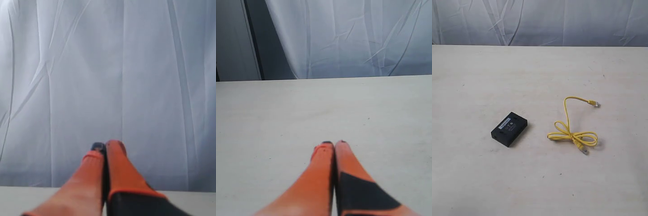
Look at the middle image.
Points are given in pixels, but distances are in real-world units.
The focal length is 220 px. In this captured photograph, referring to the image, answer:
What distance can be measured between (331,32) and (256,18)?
43.0 cm

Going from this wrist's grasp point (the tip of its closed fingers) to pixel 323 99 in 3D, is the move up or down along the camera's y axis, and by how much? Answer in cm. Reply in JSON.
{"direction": "up", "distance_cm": 4.8}

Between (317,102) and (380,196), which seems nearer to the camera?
(380,196)

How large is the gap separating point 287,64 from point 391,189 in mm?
562

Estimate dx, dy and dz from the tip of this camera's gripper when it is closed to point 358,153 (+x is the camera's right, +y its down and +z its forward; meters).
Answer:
(0.055, 0.054, 0.273)

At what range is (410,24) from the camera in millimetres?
680

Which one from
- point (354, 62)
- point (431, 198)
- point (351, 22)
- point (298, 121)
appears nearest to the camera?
point (431, 198)

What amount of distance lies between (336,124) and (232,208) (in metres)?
0.238

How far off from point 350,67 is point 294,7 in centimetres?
26.2

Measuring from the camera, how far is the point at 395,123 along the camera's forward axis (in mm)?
465

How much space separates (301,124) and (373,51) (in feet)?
1.313

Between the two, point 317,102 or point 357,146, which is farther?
point 317,102

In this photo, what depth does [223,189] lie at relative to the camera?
347mm

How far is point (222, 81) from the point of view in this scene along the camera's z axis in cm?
69.5

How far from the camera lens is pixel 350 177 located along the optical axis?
8.1 cm

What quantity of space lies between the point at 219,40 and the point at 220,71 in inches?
5.70

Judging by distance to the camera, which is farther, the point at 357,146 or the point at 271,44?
the point at 271,44

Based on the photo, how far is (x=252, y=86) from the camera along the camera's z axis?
2.157ft

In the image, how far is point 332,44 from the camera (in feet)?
2.371

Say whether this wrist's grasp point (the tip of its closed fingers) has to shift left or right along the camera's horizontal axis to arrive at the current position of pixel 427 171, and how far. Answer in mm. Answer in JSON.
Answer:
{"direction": "right", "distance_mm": 156}

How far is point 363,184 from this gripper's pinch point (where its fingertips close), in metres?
0.044

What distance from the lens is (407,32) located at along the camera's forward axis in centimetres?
69.3

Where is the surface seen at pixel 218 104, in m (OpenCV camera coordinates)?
(-0.267, -0.009, 0.578)

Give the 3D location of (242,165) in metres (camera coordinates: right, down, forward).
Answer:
(-0.136, 0.097, 0.386)

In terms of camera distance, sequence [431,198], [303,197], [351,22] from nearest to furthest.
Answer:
[303,197] < [431,198] < [351,22]

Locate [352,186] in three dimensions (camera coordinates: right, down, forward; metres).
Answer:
(0.010, 0.026, 0.076)

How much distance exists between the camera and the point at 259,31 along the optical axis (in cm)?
99.0
